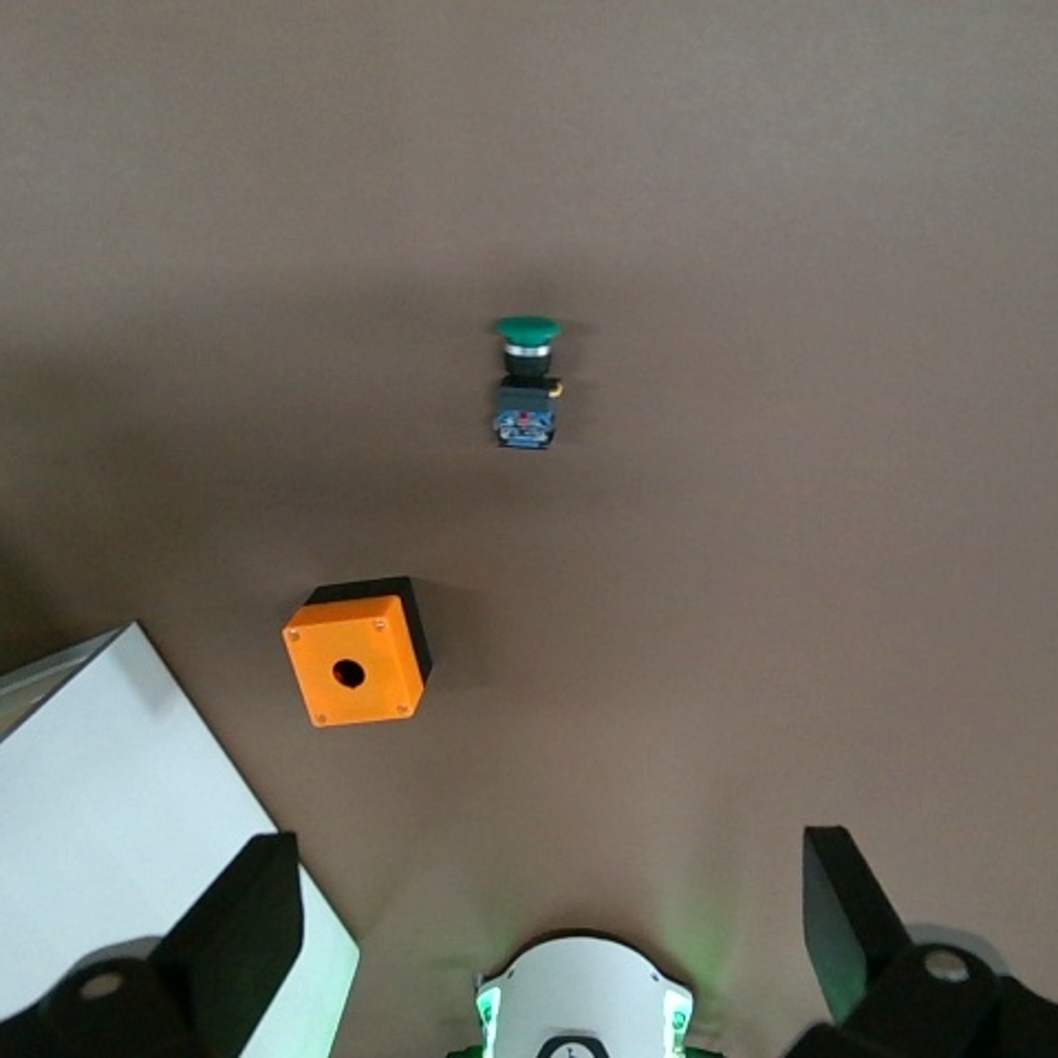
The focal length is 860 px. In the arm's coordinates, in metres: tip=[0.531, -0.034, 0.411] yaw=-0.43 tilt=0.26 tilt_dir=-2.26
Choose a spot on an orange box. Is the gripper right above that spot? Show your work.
Orange box: at (355, 644)
Going straight down, the gripper lands at: (627, 391)
Offset right in the image ≈ -0.177 m
Offset up in the image ≈ -0.155 m
Image right, in the arm's axes = (cos(yaw), sin(yaw)) = (cos(-0.43), sin(-0.43)) = (0.909, -0.417)
Image up, in the arm's axes = (-sin(yaw), cos(yaw)) = (0.417, 0.909)
Move = offset right × image right + offset up × image up = -0.177 × (0.909, -0.417) + (-0.155) × (0.417, 0.909) = (-0.226, -0.067) m
Goal = tip + move = (0.531, -0.034) + (-0.226, -0.067) = (0.305, -0.101) m
Distance to move = √((-0.226)² + (-0.067)²) = 0.236 m
Lined up (within 0.02 m)? 0.236 ≥ 0.02, so no
